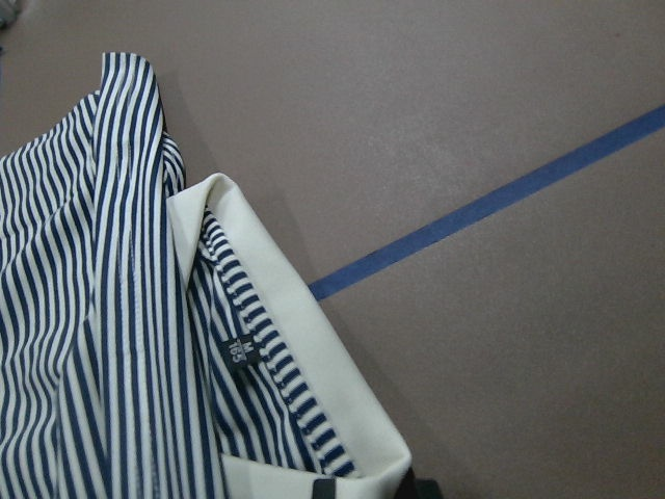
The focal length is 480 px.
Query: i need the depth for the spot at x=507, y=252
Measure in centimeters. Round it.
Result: Around 22 centimeters.
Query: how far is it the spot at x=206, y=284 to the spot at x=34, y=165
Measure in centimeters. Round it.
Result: Around 17 centimeters.
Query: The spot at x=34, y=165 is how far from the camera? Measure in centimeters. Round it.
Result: Around 31 centimeters.
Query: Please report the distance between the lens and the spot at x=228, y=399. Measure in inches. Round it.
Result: Around 8 inches.
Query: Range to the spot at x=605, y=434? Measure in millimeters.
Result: Around 179 millimeters.
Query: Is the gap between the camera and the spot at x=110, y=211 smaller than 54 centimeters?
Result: Yep.
